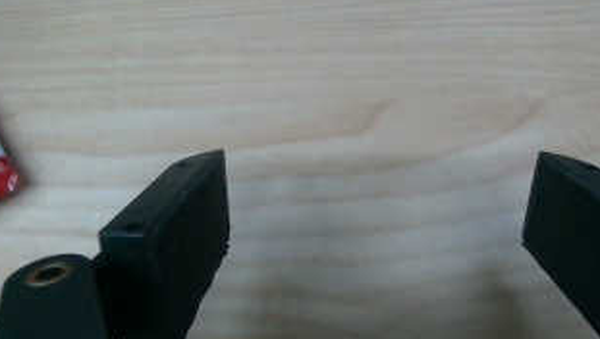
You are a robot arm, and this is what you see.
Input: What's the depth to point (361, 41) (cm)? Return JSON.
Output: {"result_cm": 15.7}
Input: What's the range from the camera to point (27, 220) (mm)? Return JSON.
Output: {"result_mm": 137}
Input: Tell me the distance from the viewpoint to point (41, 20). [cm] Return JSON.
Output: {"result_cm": 18.7}
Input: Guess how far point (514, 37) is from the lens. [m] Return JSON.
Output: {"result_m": 0.148}
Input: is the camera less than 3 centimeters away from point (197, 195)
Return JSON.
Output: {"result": false}
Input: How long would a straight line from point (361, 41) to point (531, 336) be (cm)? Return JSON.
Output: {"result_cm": 11.2}
